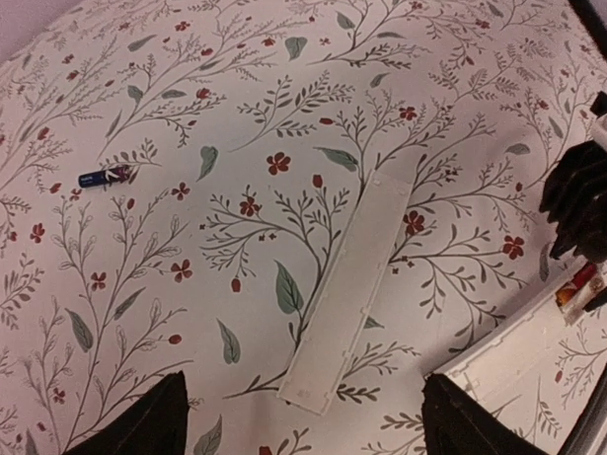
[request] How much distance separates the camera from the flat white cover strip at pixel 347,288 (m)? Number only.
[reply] 0.188
